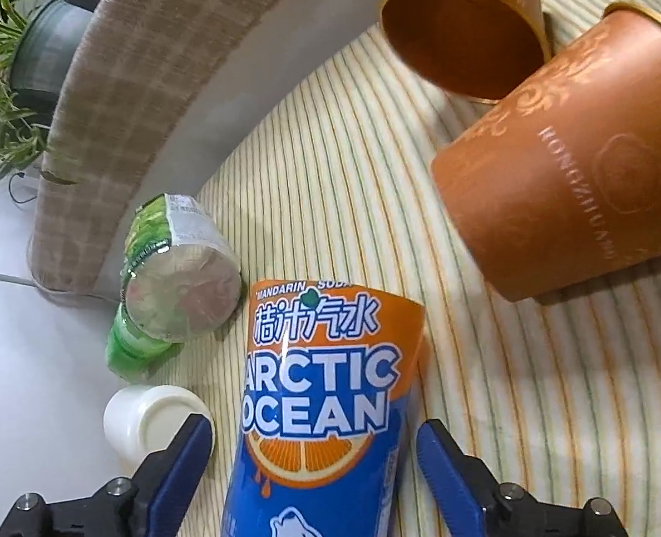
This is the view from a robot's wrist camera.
1. What distance separates the cut bottle seen at x=319, y=442 from the white cup seen at x=141, y=419, in cm? Digits only.
15.7
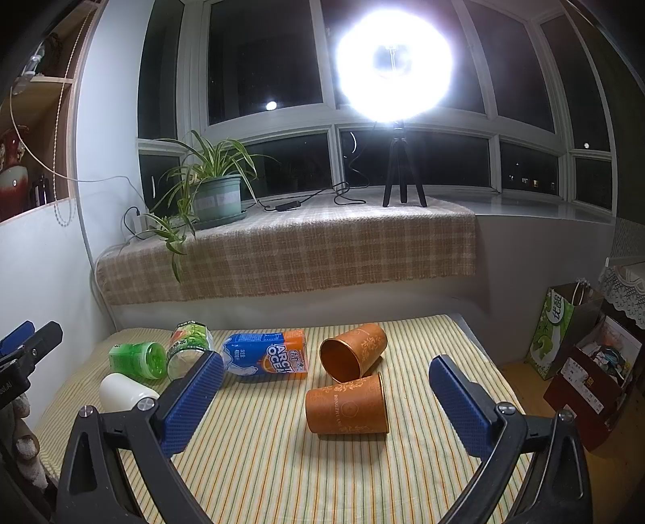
2. What distance separates point x=401, y=362 from the blue Arctic Ocean bottle seen at x=266, y=357, in cm? Digits only.
20.1
